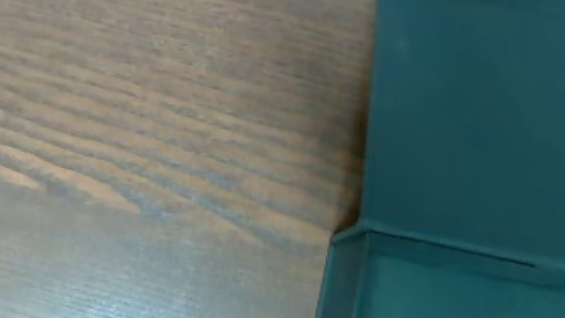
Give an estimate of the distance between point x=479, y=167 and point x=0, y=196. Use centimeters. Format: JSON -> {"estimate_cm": 26.5}
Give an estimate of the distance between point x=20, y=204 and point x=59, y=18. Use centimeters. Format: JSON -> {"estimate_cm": 11.7}
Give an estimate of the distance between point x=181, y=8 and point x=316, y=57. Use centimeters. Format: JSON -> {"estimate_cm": 8.9}
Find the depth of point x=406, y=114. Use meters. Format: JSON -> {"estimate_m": 0.274}
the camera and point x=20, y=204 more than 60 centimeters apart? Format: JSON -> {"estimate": false}
